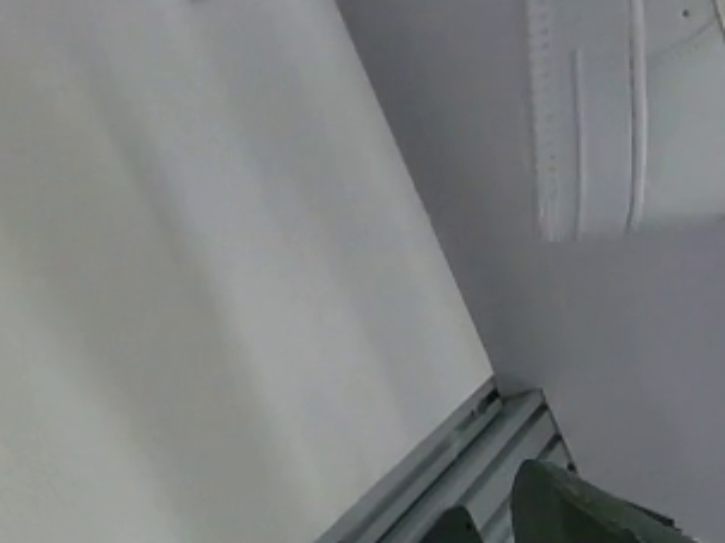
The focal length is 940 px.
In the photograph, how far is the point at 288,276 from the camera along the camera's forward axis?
0.583 m

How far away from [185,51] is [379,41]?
0.282 m

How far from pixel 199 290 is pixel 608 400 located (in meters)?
0.439

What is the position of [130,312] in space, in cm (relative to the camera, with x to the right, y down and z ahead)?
(-11.5, 2.0, 45.5)

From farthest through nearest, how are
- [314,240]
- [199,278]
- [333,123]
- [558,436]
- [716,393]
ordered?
1. [558,436]
2. [716,393]
3. [333,123]
4. [314,240]
5. [199,278]

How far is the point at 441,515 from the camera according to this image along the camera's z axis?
0.628 m

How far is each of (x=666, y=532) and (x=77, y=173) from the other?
397mm

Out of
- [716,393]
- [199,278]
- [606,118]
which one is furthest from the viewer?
[716,393]

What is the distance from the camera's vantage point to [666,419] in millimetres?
799

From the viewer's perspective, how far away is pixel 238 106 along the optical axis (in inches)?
23.60

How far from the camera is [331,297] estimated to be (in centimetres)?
61.4

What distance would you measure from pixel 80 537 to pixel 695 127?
0.288m

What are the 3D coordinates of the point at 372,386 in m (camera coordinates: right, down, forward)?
(0.005, 0.076, 0.620)

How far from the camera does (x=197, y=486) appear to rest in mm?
453

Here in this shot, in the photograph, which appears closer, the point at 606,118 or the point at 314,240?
the point at 606,118

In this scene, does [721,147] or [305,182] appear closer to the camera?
[721,147]

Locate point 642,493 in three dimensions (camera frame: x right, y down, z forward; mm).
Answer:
(239, 192, 825)

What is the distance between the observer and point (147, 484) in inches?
16.76

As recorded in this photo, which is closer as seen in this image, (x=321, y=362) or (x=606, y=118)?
(x=606, y=118)

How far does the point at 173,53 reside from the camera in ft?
1.837

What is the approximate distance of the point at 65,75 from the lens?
47.5 cm

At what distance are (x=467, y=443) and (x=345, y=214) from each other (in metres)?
0.209

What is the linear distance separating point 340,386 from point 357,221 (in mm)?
138
